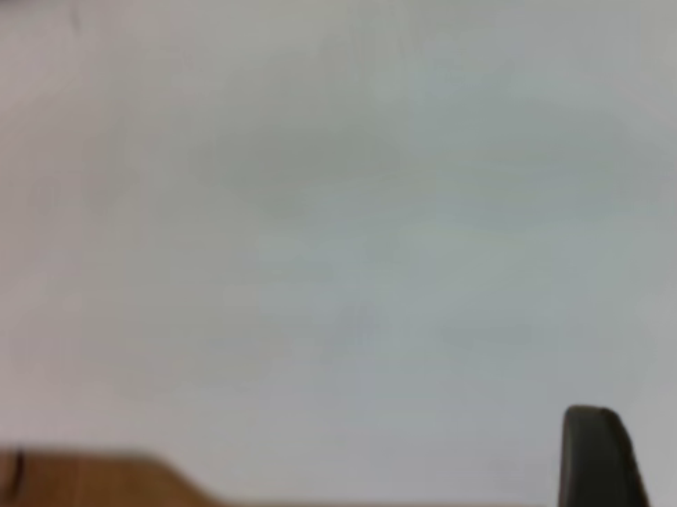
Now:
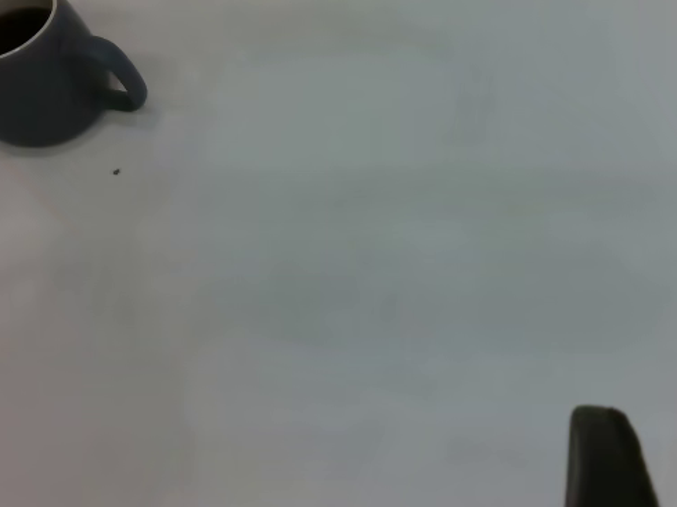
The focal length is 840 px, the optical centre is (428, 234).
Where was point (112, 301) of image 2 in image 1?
[76, 161]
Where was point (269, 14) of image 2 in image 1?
out of view
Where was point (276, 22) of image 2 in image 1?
out of view
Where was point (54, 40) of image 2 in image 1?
out of view
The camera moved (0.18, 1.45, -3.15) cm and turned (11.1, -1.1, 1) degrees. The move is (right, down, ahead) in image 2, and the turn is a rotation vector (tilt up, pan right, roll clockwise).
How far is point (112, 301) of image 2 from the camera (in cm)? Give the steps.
In image 1: (76, 161)
Lens distortion: small
Corrected for the turn = (76, 161) rotated by (-11.1, 1.1, -1) degrees = (94, 330)
Disparity in y = 330 - 301 = 29 px
Pixels from centre = 330 - 234 = 96 px
Depth = (focal length × move down - pixels from centre × move ahead) / disparity = (840 × 1.45 - 96 × (-3.15)) / 29 = (1218 - (-302.4)) / 29 = 1520.4 / 29 = 52.4 cm
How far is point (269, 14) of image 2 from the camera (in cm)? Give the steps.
In image 1: out of view, so can't triangulate
Estimated depth ≈ 62.4 cm
